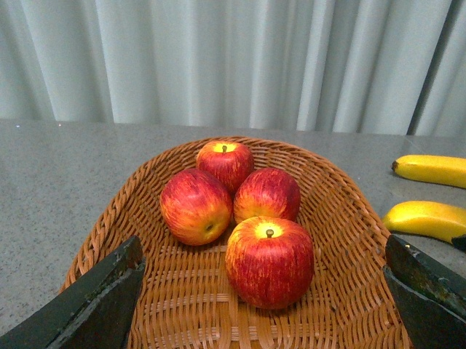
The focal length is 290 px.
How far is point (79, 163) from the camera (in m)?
0.459
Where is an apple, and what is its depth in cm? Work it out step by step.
Position in the image: (196, 205)
Opposite edges: (168, 180), (221, 233)
Size in the image = sqrt((221 - 168)**2 + (233 - 180)**2) = 75 px
Real size ~ 7.3 cm
Depth = focal length * real size / size in the image = 290 * 7.3 / 75 = 28.2 cm
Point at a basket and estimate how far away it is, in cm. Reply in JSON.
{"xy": [188, 307], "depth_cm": 23.3}
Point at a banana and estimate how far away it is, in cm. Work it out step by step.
Position in the image: (432, 169)
Opposite edges: (427, 182), (432, 155)
Size in the image = sqrt((432 - 427)**2 + (182 - 155)**2) = 27 px
Real size ~ 4.2 cm
Depth = focal length * real size / size in the image = 290 * 4.2 / 27 = 45.1 cm
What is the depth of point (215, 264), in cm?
27.6
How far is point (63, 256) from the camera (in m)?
0.289
